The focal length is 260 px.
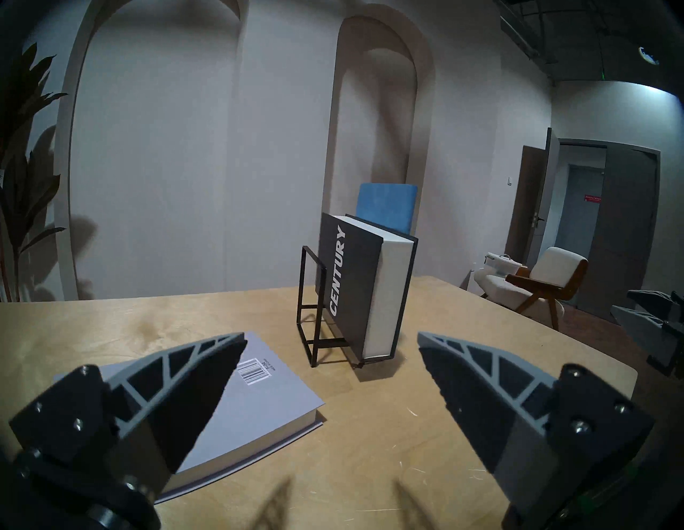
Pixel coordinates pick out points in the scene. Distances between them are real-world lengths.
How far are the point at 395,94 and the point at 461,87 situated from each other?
54.1cm

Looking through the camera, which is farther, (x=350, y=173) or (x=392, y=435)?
(x=350, y=173)

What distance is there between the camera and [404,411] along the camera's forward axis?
11.08 inches

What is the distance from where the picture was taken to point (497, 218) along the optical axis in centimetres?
280.1

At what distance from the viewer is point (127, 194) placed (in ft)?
3.774

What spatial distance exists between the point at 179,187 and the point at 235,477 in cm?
141.6

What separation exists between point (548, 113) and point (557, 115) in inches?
7.01

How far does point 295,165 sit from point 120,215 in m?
0.925

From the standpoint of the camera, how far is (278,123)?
125.1 centimetres

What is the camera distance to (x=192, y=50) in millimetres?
1092

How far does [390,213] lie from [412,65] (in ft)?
6.694

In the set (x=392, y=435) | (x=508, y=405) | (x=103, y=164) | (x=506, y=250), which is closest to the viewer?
(x=508, y=405)

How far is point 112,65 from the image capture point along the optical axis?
0.923m

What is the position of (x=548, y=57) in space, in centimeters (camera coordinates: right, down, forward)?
(280.4, -270.7, 255.5)

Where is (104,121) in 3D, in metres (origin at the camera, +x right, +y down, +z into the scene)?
(-1.103, -0.673, 0.997)

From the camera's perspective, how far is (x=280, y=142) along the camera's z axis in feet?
4.197

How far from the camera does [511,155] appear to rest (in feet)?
8.771

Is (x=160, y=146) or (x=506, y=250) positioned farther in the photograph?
(x=506, y=250)

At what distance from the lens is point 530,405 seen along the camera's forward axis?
6.1 centimetres

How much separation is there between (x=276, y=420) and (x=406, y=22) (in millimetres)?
2191

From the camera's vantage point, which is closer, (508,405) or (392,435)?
(508,405)

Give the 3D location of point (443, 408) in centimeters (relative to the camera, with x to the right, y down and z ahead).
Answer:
(12.8, 17.3, 28.8)

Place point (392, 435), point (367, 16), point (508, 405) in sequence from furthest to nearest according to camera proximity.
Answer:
point (367, 16)
point (392, 435)
point (508, 405)
